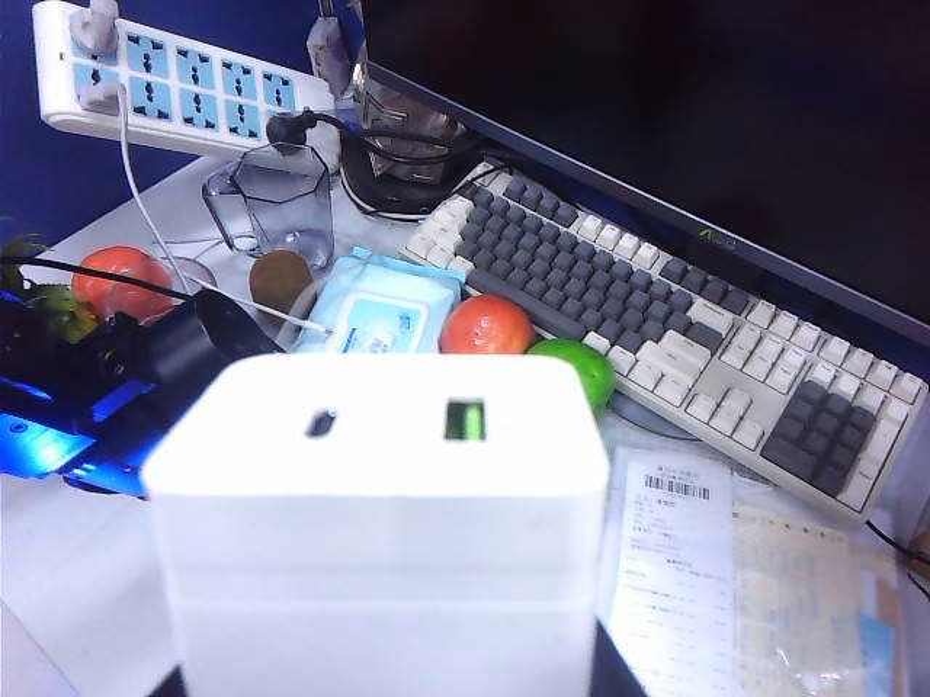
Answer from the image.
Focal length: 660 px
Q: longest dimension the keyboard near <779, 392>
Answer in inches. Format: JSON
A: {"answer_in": 17.3}
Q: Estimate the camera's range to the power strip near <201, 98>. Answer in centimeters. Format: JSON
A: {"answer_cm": 60.3}
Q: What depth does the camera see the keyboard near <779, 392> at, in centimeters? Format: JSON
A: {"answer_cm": 53.0}
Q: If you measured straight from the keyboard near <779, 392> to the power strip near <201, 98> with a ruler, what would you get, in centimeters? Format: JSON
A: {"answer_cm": 56.2}
